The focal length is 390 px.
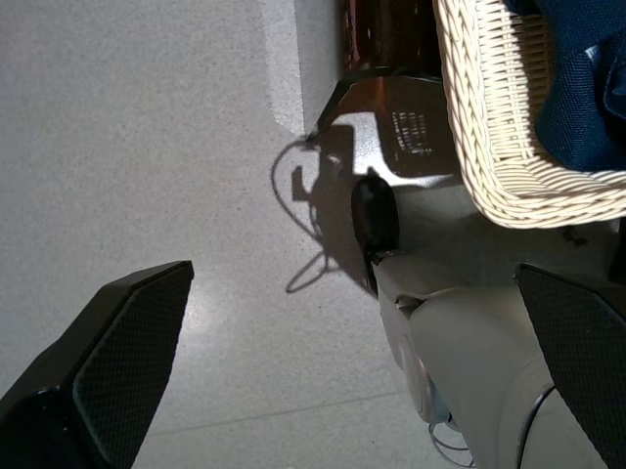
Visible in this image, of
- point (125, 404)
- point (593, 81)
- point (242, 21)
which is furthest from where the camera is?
point (242, 21)

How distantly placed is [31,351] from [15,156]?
1.172 ft

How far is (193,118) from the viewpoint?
1.986ft

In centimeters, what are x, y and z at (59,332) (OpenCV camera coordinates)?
(-46.5, 17.3, 69.2)

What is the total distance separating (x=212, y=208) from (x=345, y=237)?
8.71 inches

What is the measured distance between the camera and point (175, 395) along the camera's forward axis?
2.252ft

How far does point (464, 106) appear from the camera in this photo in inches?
8.19

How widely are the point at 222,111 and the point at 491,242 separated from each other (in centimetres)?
46.4

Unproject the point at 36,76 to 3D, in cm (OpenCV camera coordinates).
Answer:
(-45.7, -26.7, 62.3)

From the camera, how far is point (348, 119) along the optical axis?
58.3cm

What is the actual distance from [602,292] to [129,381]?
0.098m

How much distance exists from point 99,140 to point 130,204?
0.117 meters

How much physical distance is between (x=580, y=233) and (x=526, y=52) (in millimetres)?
430

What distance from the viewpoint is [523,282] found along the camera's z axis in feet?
0.342

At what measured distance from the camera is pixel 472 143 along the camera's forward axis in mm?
212

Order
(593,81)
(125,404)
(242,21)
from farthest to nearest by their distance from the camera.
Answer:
1. (242,21)
2. (593,81)
3. (125,404)

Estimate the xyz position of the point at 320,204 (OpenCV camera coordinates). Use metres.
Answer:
(0.011, -0.053, 0.609)

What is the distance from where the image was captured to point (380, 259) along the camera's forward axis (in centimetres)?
55.6

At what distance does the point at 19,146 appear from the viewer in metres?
0.646

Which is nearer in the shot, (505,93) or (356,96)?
(505,93)

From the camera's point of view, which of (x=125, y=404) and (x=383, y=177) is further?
(x=383, y=177)

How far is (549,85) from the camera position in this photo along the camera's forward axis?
0.819 ft

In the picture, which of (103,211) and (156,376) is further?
(103,211)
